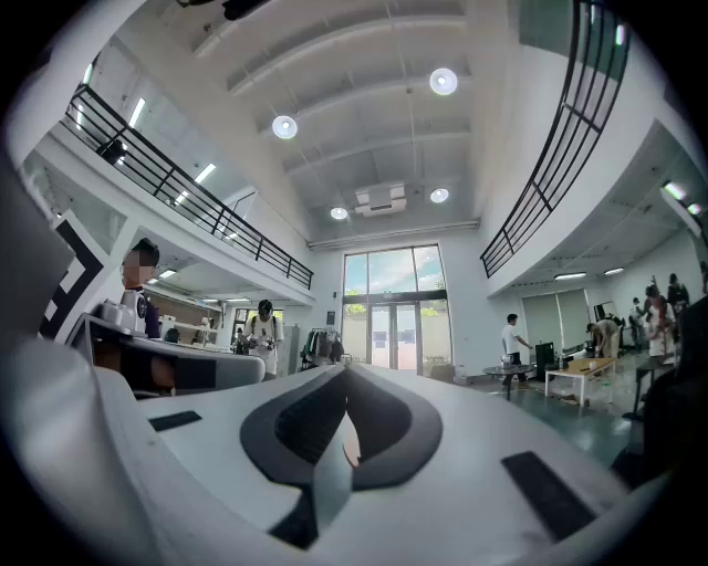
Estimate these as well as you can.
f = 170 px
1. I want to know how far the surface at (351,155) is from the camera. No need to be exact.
Approx. 3.6 m.
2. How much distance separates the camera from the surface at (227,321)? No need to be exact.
Approx. 5.7 m.
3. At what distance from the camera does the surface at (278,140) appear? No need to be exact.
Approx. 3.2 m.
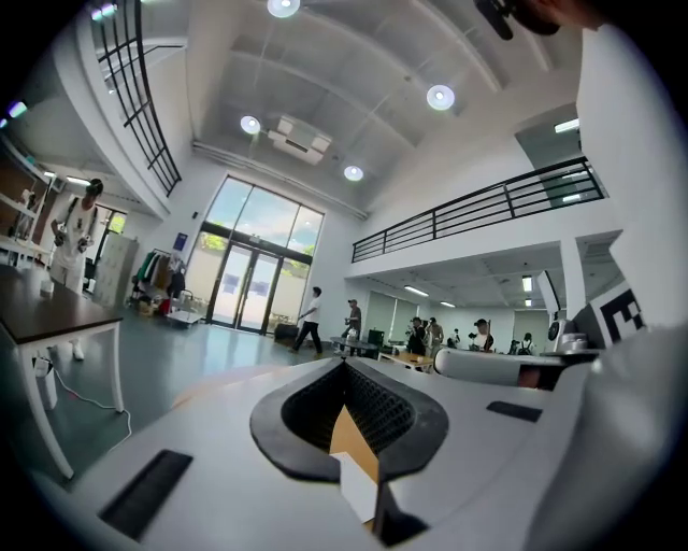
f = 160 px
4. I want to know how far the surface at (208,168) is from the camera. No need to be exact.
Approx. 3.1 m.
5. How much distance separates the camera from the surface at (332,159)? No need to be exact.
Approx. 4.1 m.
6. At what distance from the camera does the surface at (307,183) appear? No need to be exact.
Approx. 4.2 m.
